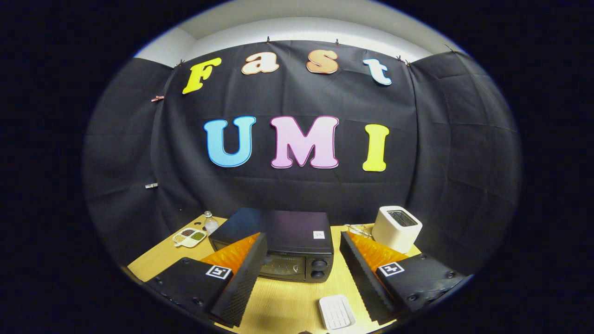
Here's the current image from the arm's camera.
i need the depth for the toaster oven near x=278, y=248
About 12.3 in

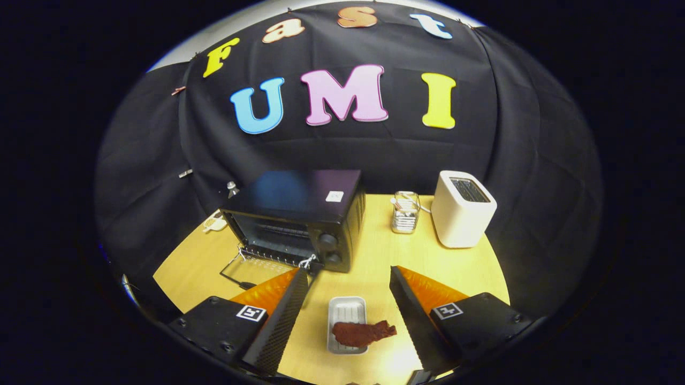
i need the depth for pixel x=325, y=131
About 28.3 in

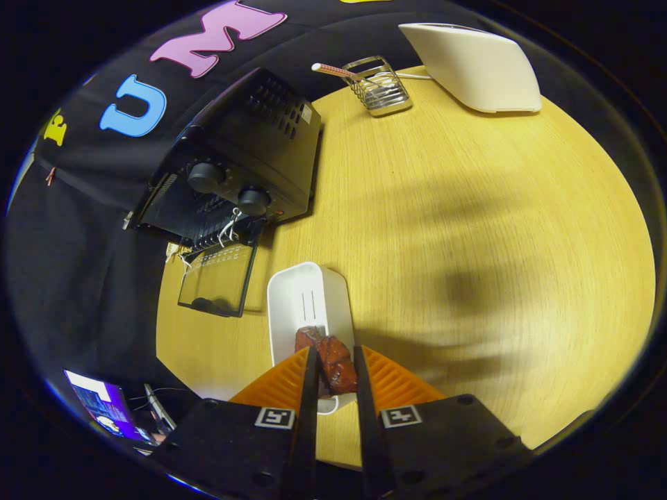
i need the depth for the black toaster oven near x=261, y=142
About 8.4 in

